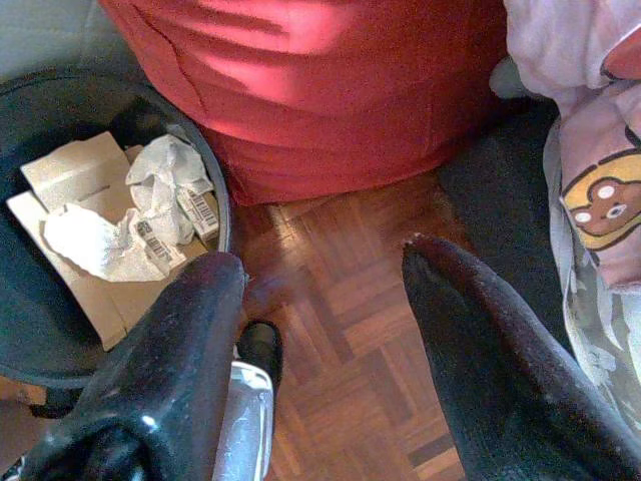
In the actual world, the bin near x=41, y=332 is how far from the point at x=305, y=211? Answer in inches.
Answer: 14.8 inches.
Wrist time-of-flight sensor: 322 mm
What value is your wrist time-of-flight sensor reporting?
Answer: My wrist time-of-flight sensor is reporting 322 mm.
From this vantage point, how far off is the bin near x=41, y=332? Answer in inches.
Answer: 16.8 inches.
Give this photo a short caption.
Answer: Bin with cardboard beside red fabric
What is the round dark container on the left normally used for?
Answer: It is normally used for holding rubbish until it is thrown out.
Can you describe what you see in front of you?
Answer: Between my two dark gripper fingers is a wooden parquet floor, with a round dark bin holding cardboard and crumpled paper on the left, red fabric at the top and pink fabric with a cartoon bear on the right.
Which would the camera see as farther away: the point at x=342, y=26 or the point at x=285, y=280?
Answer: The point at x=285, y=280.
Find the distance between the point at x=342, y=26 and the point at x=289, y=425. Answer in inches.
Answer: 23.2 inches.
